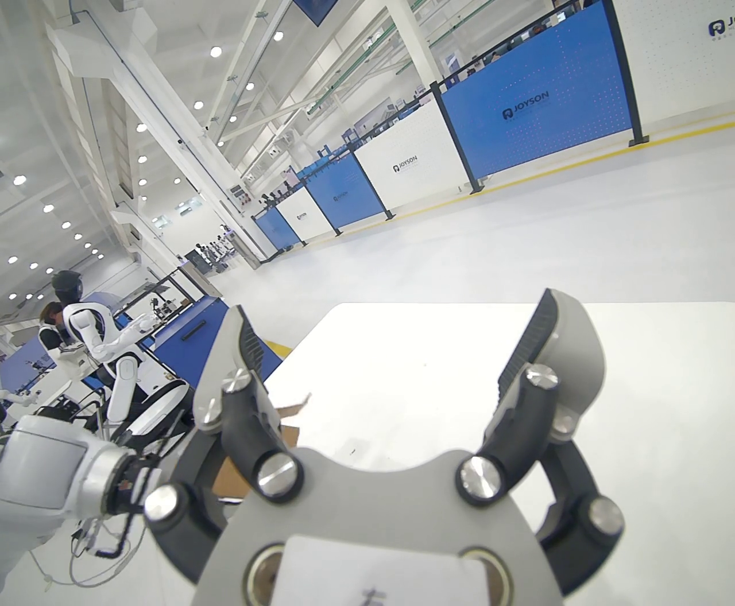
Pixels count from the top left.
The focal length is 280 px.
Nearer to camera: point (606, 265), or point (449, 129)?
point (606, 265)
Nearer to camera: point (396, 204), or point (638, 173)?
point (638, 173)
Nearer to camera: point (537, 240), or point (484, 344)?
point (484, 344)
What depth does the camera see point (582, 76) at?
2.03 m
